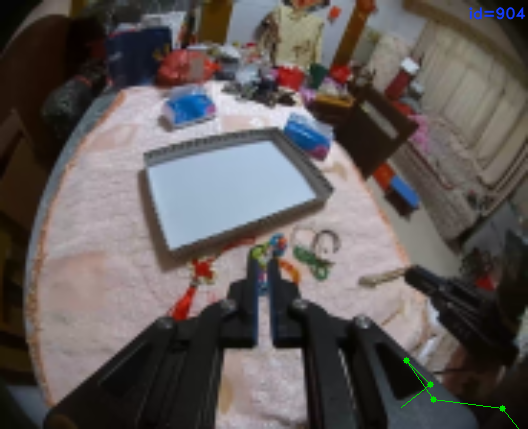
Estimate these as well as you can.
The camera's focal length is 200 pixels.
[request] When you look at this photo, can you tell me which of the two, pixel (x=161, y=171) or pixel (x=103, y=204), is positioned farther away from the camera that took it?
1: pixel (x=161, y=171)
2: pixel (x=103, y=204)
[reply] 1: pixel (x=161, y=171)
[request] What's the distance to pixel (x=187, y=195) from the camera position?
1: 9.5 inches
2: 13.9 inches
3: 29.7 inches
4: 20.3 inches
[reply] 2: 13.9 inches
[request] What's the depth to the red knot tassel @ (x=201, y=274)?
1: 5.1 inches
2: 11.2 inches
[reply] 2: 11.2 inches
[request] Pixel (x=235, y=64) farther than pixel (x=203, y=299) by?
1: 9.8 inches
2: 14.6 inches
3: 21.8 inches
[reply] 2: 14.6 inches
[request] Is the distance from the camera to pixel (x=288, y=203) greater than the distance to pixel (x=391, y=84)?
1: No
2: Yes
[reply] 1: No
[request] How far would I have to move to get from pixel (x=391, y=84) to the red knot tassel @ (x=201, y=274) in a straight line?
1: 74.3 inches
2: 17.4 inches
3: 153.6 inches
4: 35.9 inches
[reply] 3: 153.6 inches
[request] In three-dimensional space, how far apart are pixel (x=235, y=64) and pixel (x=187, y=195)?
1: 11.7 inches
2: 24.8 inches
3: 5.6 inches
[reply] 2: 24.8 inches
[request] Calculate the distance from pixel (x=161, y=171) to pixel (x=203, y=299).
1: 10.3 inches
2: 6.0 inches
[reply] 1: 10.3 inches
